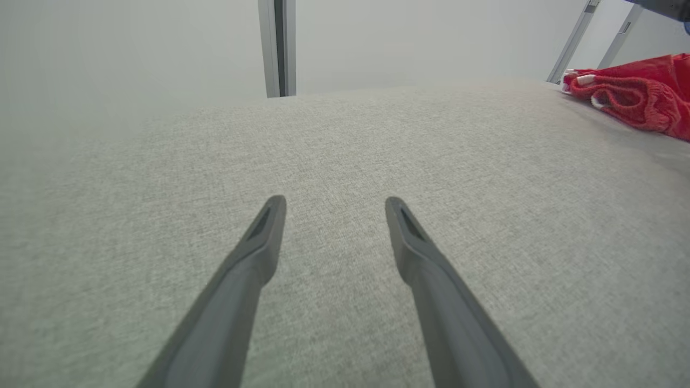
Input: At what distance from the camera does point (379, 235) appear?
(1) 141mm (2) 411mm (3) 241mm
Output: 1
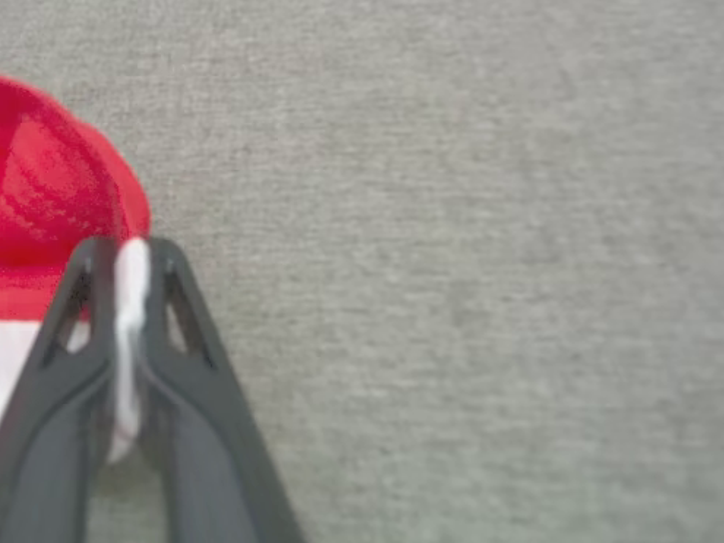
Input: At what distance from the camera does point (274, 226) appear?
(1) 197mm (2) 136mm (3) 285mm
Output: 2
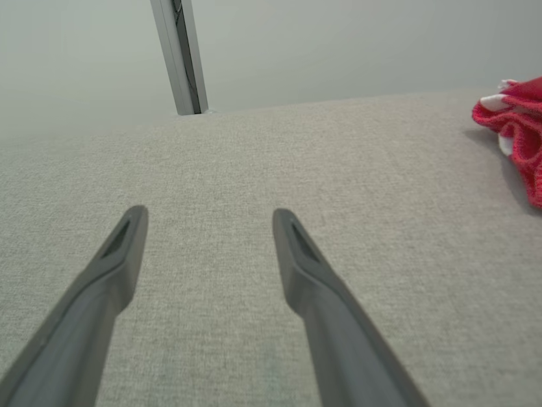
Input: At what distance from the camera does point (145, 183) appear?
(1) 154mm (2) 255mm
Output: 2
